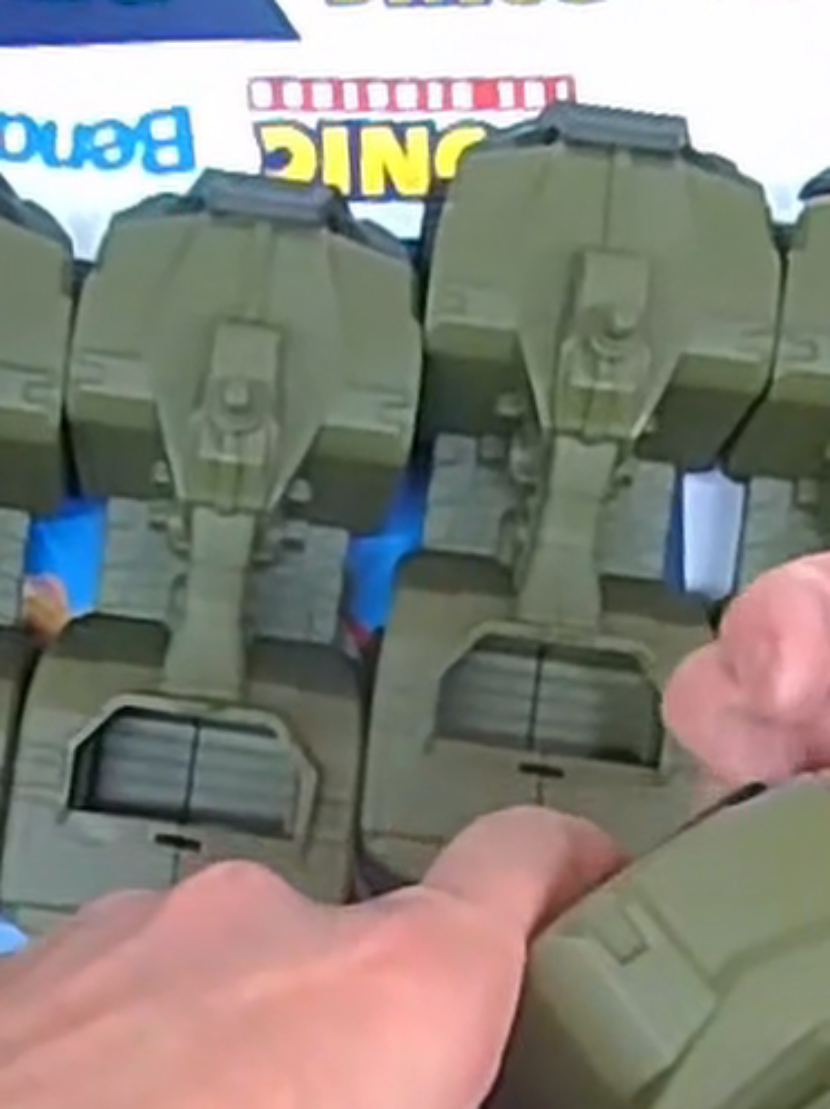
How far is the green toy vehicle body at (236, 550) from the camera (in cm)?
43.2
